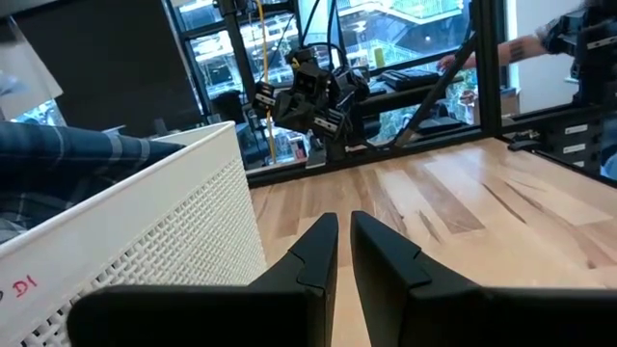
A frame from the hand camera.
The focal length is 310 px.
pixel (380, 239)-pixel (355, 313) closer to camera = pixel (380, 239)
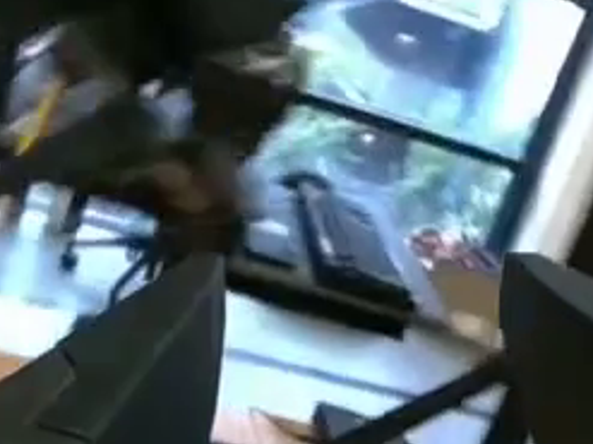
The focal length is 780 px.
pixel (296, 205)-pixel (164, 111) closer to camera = pixel (164, 111)
